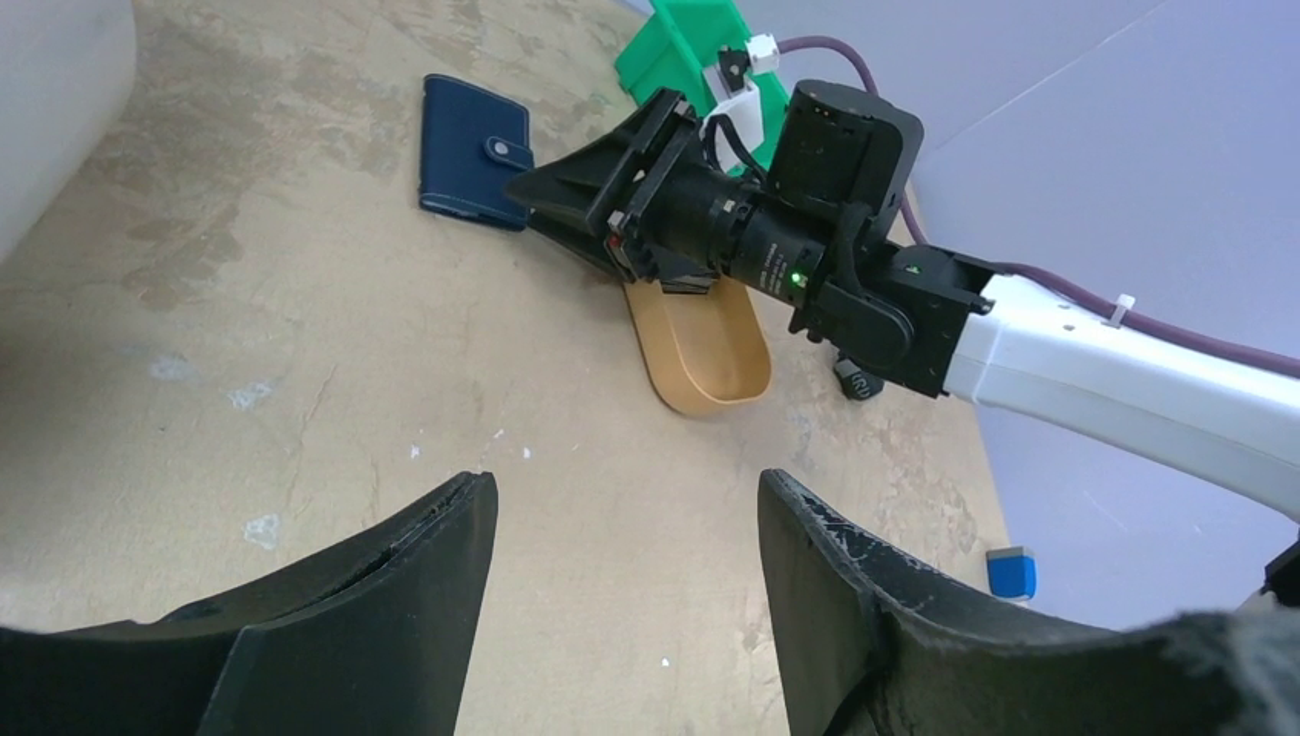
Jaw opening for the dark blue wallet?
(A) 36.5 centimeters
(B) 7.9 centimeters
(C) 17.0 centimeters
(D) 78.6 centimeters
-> B
